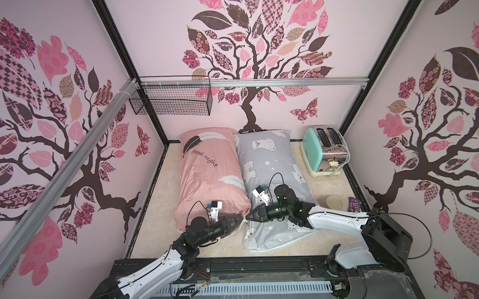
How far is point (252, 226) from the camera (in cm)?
82.4
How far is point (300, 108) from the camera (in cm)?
112.6
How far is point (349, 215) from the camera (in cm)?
51.5
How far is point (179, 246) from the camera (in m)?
0.629
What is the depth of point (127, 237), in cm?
86.3
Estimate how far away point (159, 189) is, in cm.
100.7
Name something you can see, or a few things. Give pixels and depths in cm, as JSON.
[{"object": "black wire basket", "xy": [174, 97], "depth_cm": 97.8}, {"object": "diagonal aluminium rail", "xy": [130, 87], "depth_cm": 84.6}, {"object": "horizontal aluminium rail back", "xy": [178, 82], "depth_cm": 92.7}]
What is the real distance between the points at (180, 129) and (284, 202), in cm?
86.8
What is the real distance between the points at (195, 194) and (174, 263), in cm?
31.3
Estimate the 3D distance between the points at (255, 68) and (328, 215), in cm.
75.5
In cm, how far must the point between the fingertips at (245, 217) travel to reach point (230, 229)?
8.6
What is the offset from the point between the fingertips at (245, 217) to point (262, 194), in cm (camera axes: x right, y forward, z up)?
7.2, 0.3, 9.4
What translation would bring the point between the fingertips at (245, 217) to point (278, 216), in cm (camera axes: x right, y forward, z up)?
12.5, -5.5, 2.3
